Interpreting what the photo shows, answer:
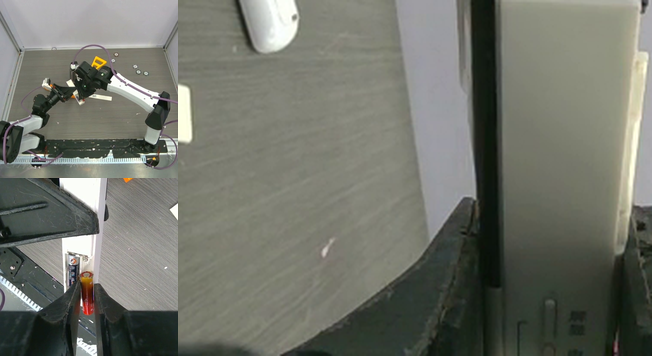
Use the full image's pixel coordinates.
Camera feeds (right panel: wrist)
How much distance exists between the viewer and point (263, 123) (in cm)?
48.4

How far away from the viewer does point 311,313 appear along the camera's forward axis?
20.54 inches

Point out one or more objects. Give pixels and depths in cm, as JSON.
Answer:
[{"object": "white remote control", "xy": [558, 90], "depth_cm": 9.8}]

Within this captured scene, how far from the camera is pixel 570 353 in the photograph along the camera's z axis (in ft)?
0.411

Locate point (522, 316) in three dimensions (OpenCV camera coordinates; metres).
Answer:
(0.018, 0.023, 0.122)

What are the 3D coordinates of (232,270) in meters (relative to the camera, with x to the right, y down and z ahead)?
(-0.094, 0.048, 0.432)

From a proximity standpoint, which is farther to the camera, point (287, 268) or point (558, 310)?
point (287, 268)

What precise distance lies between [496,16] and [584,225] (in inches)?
1.39

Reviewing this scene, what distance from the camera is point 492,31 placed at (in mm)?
95

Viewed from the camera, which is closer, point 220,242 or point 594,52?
point 594,52

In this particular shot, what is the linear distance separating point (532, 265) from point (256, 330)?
1.170 ft

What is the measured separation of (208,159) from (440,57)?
461 mm

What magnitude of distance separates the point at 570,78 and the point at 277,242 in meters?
0.404

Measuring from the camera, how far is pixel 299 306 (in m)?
0.504

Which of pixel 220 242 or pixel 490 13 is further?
pixel 220 242

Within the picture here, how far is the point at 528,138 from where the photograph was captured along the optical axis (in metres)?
0.103

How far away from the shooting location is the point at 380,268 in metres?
0.665

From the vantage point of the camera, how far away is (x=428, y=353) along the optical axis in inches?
3.09
